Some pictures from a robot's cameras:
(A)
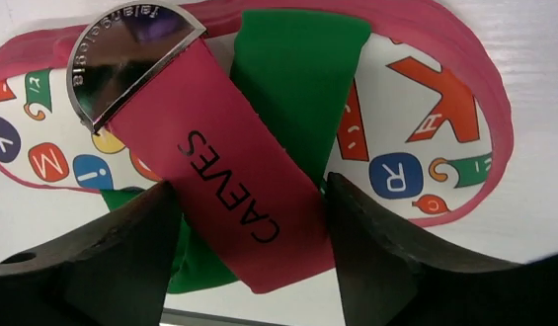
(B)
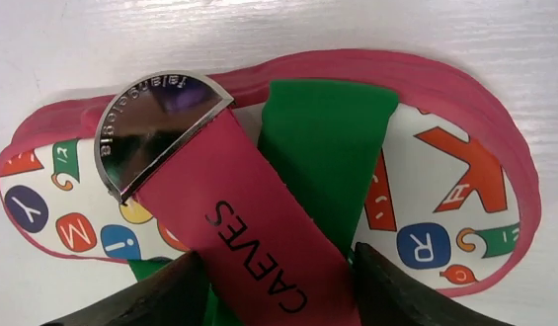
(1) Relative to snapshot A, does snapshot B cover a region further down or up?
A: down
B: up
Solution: B
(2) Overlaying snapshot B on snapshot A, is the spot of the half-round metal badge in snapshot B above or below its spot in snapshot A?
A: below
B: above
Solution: A
